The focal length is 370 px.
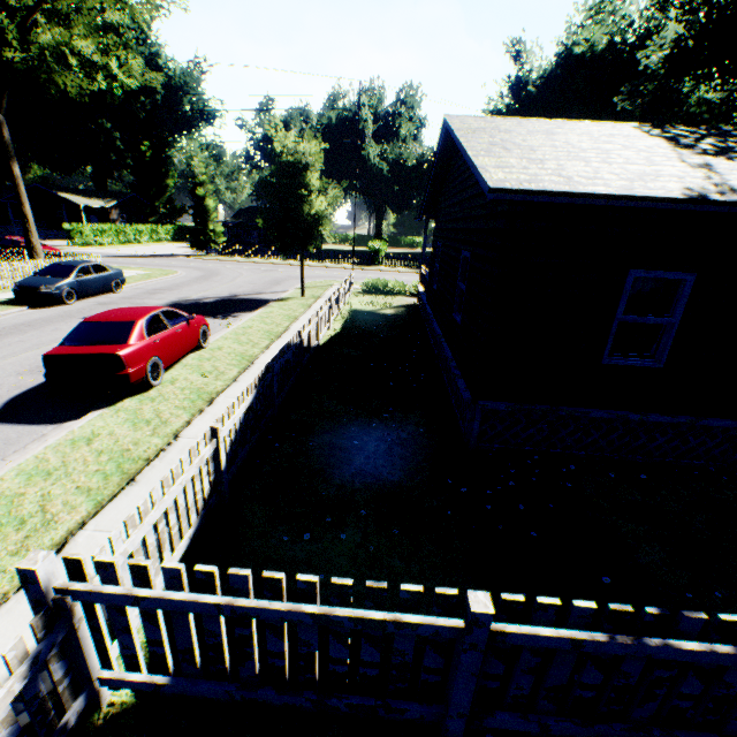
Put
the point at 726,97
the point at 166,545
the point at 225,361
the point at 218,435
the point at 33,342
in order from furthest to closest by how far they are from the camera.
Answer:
1. the point at 726,97
2. the point at 33,342
3. the point at 225,361
4. the point at 218,435
5. the point at 166,545

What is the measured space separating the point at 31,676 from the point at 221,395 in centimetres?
631

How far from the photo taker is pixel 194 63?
59625 millimetres

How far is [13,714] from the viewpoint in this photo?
7.94 ft

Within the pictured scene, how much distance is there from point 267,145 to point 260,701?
78788 millimetres

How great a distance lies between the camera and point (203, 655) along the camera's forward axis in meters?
3.56

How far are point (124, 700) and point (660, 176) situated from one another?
8.47m

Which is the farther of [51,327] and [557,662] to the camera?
[51,327]

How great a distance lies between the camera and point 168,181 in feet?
197

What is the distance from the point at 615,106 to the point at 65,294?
67.4 metres

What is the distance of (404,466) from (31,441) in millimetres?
6751

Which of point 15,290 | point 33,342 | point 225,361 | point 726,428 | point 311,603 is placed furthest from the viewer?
point 15,290

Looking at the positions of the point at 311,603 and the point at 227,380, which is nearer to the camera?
the point at 311,603

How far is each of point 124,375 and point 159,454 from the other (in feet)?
8.18

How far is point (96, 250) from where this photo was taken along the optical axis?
1503 inches

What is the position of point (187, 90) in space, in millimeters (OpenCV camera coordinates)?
(-27439, -42074, 55750)

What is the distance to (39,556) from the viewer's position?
2.63 meters

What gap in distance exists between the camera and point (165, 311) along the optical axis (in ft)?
31.8

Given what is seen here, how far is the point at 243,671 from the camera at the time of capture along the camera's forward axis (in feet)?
9.82

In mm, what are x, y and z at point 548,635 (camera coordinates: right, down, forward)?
(1252, 1852, 2561)

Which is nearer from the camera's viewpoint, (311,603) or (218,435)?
(311,603)

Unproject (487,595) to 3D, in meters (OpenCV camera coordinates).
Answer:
(0.82, 1.57, 2.54)

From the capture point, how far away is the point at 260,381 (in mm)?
6922
